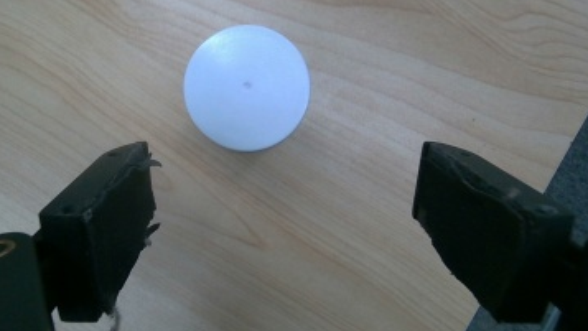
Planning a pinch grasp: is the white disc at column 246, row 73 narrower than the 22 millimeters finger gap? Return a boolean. false
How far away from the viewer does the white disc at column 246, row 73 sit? approximately 113 millimeters
